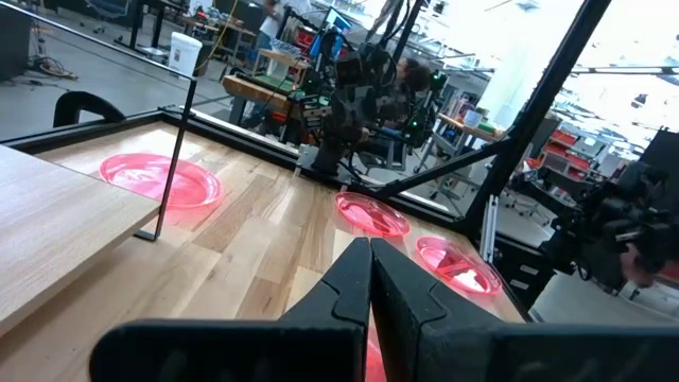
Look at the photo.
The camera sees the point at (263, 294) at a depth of 36.6 centimeters.
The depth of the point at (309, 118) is 60.3 centimeters.
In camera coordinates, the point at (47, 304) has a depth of 26.2 centimeters.
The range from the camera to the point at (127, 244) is 35.5 centimeters.
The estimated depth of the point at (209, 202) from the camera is 49.9 centimeters.
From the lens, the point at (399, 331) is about 7.1 centimeters away.
